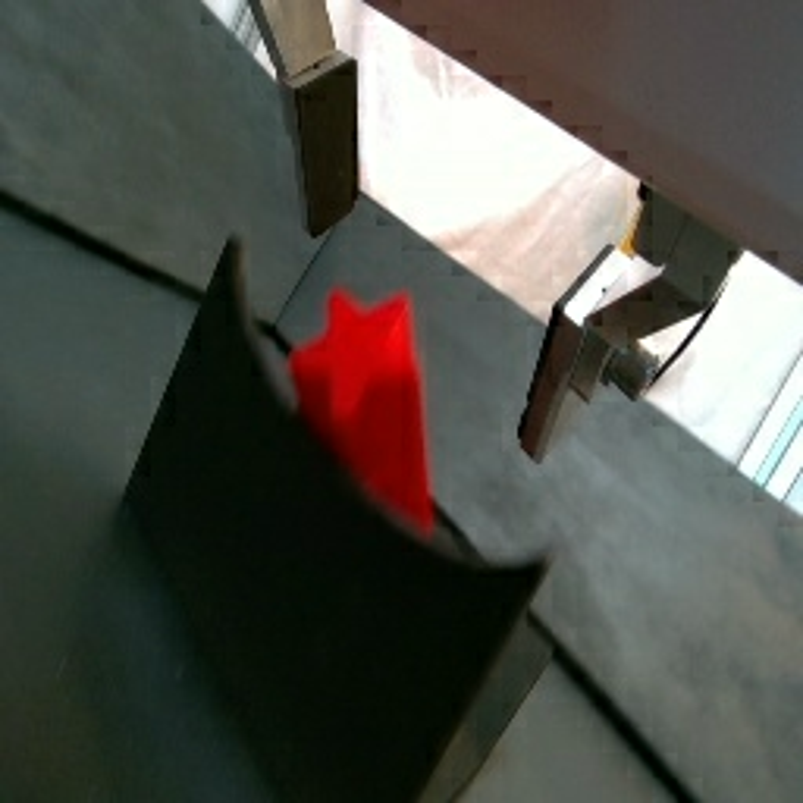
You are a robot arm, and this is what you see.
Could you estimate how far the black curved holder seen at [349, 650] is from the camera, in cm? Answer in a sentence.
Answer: The camera is separated from the black curved holder seen at [349, 650] by 11.5 cm.
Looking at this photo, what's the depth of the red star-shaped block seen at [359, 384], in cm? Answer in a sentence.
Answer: The depth at the red star-shaped block seen at [359, 384] is 12.0 cm.
